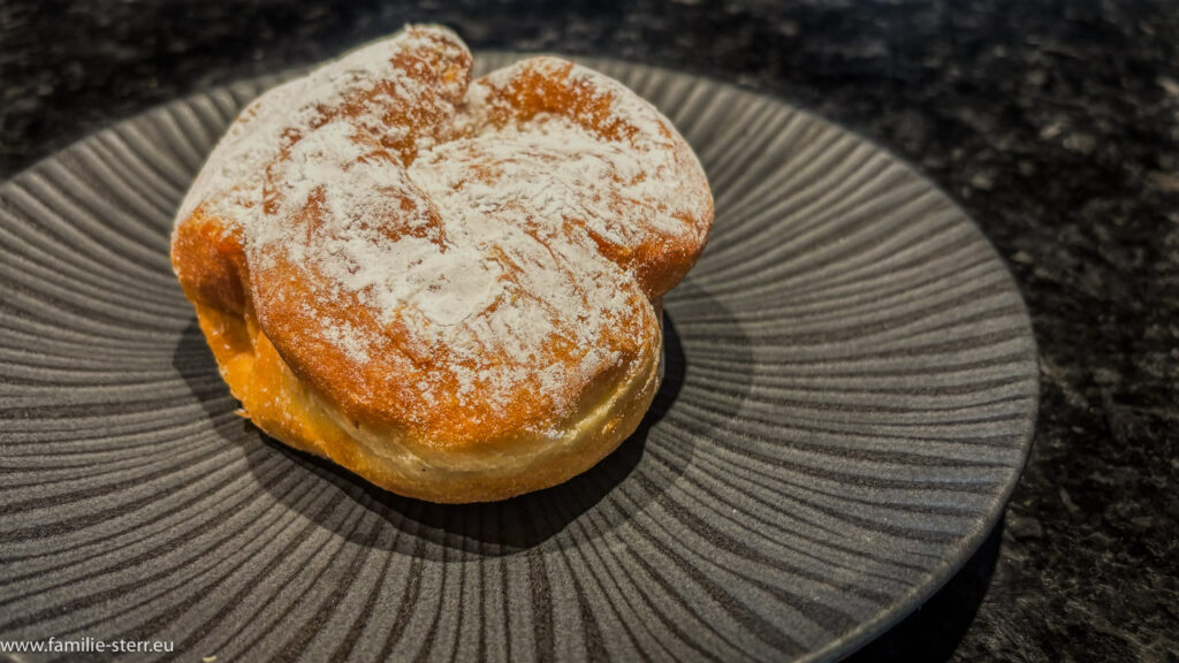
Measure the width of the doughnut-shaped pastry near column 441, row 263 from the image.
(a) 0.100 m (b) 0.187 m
(a)
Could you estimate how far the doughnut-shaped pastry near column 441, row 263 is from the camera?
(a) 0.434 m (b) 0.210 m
(b)
